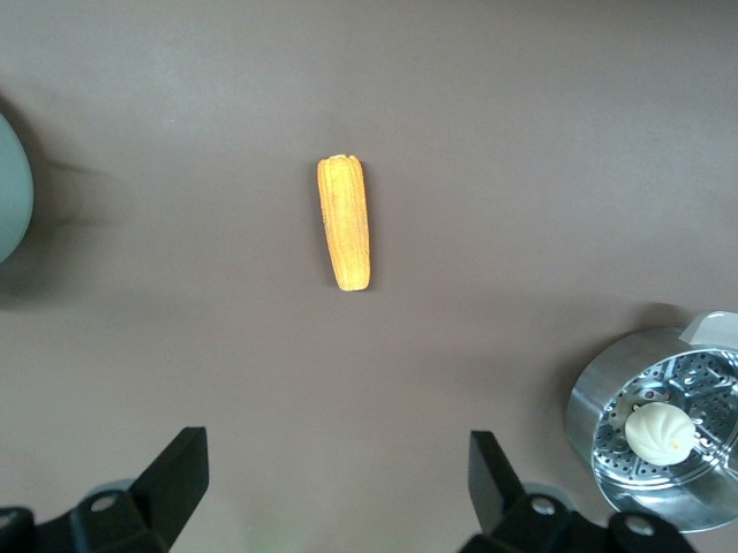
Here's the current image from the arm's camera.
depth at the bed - not in frame
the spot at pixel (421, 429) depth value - 60.2 centimeters
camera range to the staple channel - not visible
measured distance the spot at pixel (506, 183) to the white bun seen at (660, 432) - 35.9 centimeters
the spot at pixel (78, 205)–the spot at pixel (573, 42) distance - 60.7 centimeters
